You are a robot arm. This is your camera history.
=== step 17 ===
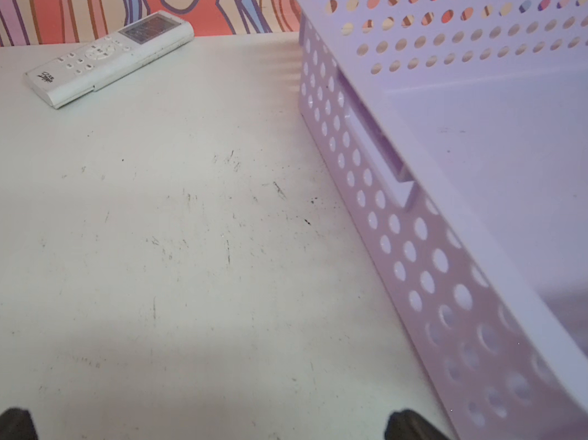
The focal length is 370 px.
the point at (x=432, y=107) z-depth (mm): 317
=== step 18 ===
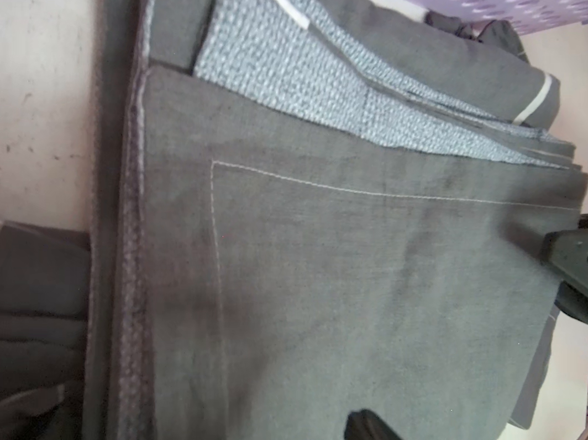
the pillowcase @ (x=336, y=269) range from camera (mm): 133
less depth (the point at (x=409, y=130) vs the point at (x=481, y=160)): point at (x=409, y=130)
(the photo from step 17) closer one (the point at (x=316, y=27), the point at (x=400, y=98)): point at (x=316, y=27)
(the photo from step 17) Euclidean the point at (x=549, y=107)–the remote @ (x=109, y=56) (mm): 353
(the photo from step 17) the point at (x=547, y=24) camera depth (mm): 327
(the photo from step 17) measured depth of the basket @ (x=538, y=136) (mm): 305
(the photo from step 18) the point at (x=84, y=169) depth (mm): 91
